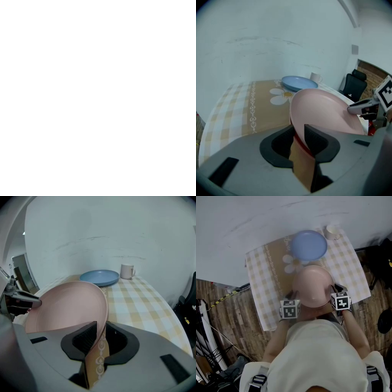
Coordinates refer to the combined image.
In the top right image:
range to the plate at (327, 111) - 17.6 centimeters.
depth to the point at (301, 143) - 8.8 centimeters.
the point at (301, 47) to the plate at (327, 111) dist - 48.8 centimeters.
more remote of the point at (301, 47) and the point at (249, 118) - The point at (301, 47).
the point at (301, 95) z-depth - 17.4 centimeters.
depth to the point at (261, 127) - 13.5 centimeters.
